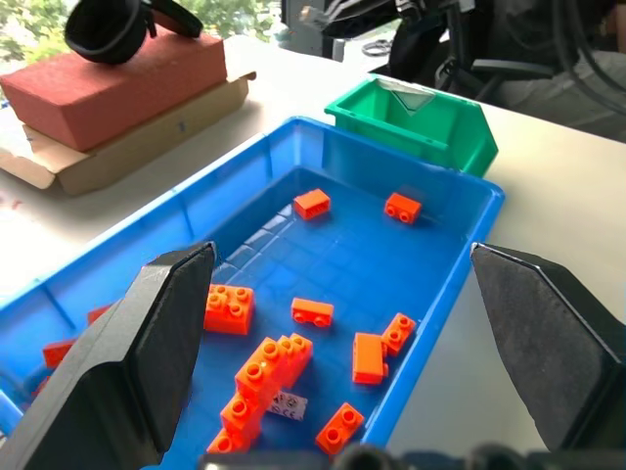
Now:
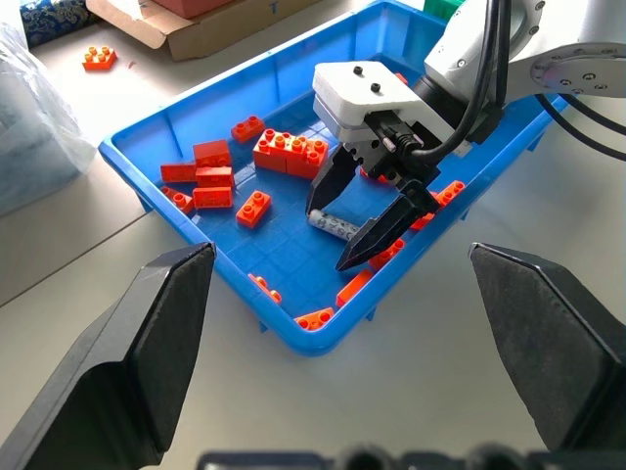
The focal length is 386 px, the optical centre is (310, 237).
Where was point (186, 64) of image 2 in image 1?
[84, 197]
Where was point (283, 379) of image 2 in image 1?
out of view
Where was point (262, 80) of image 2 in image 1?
[169, 221]
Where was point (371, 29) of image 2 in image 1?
[285, 146]
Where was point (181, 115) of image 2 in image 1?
[66, 283]
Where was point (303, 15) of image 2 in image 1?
[215, 129]
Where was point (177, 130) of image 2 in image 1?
[63, 302]
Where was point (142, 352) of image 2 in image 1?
on the gripper
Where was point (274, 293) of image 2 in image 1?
out of view
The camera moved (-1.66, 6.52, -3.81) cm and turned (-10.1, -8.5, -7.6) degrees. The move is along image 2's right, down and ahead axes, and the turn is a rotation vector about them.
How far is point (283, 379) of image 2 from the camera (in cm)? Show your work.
Same point in image 1: out of view, so can't triangulate
Estimated depth ≈ 24.1 cm
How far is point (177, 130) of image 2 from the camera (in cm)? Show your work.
Same point in image 1: (63, 302)
Lens distortion: small
With the camera's turn undone = (63, 302) rotated by (10.1, 8.5, 7.6) degrees = (137, 204)
Parallax in y = 204 - 130 = 74 px
Pixels from centre = 204 - 237 = -33 px
Depth = (focal length * move down - pixels from centre * move ahead) / parallax = (386 * 6.52 - (-33) * (-3.81)) / 74 = (2516.72 - 125.73) / 74 = 2390.99 / 74 = 32.3 cm
